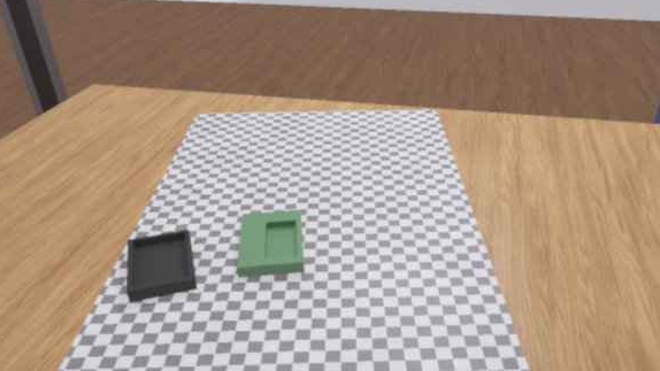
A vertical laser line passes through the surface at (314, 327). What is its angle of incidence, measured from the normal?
0 deg.
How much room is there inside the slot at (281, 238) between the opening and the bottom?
0.8 centimeters.
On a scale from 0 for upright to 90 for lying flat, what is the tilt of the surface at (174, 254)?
90 deg.
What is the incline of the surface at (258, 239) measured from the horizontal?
0 deg.
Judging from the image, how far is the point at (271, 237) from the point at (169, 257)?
9.6 centimeters.
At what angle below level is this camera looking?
30 deg.
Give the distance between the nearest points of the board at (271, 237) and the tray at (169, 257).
3.6 centimeters.
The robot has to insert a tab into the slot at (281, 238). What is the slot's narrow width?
3.0 centimeters.
